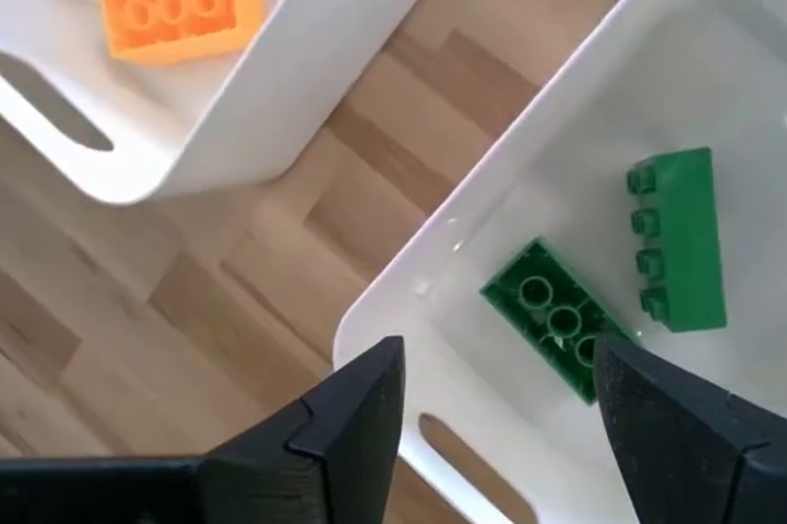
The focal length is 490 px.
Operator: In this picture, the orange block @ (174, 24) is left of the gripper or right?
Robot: Hmm, left.
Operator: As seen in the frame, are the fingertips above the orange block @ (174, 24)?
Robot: No.
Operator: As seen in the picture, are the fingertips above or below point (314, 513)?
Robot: The fingertips appear above point (314, 513) in the picture.
